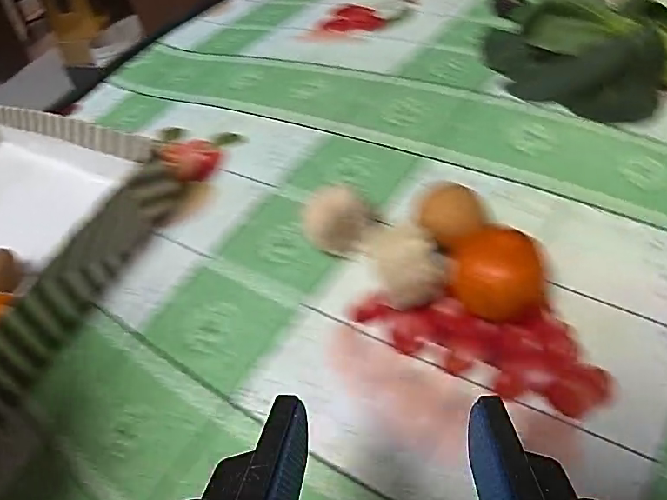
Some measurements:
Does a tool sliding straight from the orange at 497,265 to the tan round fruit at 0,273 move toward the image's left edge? yes
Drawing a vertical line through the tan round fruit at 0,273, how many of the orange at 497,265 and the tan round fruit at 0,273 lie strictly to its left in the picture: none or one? none
